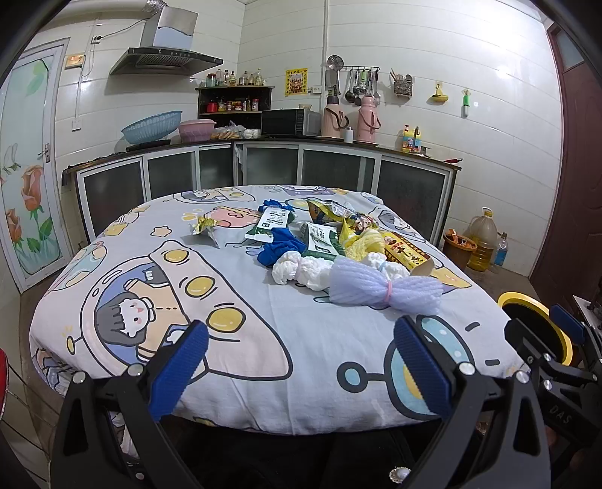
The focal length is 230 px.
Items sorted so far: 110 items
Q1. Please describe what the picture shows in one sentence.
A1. The picture shows a kitchen with white tiled walls, in which a table covered by a cartoon-patterned cloth holds assorted packets and crumpled items, with two dark gripper arms with blue pads in the foreground.

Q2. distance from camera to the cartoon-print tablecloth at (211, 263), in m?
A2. 0.356

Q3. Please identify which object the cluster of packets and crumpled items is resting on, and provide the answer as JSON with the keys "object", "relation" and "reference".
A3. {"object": "cluster of packets and crumpled items", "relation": "on", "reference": "cloth-covered table"}

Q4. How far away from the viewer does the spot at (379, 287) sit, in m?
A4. 0.272

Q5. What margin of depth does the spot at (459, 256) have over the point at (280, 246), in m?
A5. 0.953

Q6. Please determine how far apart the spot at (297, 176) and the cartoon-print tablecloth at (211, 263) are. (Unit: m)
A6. 1.459

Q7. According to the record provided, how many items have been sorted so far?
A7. 110 items

